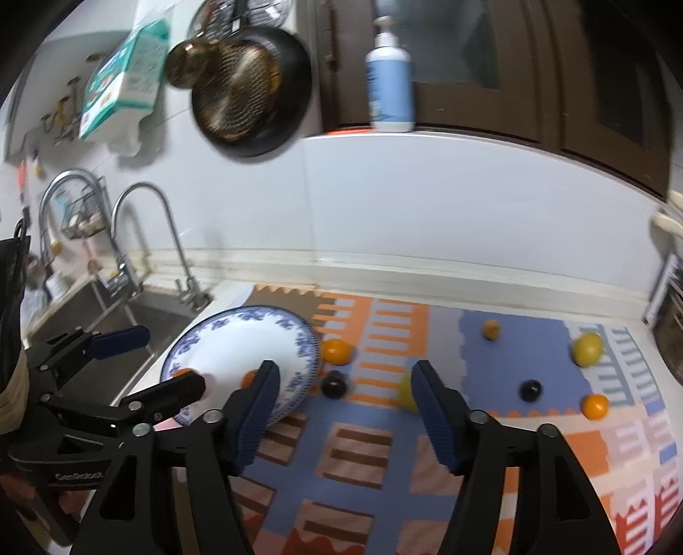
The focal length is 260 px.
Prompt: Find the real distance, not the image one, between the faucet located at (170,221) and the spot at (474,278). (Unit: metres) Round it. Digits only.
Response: 0.50

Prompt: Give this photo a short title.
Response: Gripper over a kitchen counter

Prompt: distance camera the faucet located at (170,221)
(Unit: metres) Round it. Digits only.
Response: 0.36

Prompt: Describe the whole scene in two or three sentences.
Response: A black gripper with two blue-padded fingers reaches over a kitchen counter covered by a colourful patterned mat. Small round fruit-like items and a blue-and-white plate lie on the mat, with a metal sink to the left. Dark pans hang on the white wall above, beside brown-framed cabinets and a pump bottle.

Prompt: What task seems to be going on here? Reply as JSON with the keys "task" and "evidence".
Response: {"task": "probably picking up small round items and putting them on a plate", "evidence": "an open gripper faces a plate with orange items on it, and more round items are scattered on the mat"}

